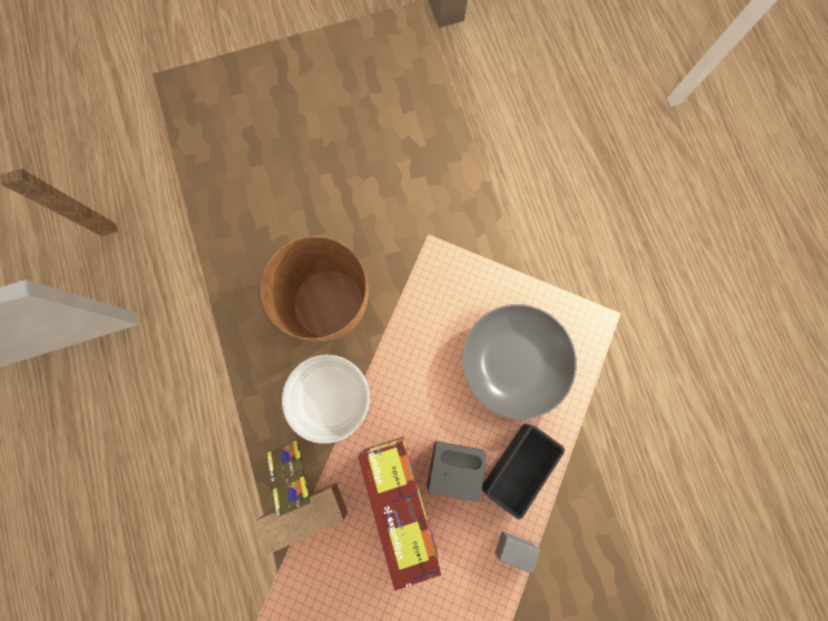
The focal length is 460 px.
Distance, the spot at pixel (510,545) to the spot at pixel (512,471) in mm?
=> 100
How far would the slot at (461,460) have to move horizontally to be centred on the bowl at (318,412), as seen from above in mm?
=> 214
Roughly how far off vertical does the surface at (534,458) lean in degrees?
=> 89
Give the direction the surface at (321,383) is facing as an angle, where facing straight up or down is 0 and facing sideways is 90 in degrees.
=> 0
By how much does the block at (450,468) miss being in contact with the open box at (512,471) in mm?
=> 9
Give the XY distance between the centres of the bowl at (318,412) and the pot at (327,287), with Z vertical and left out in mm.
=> 149
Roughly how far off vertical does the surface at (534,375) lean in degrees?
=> 88
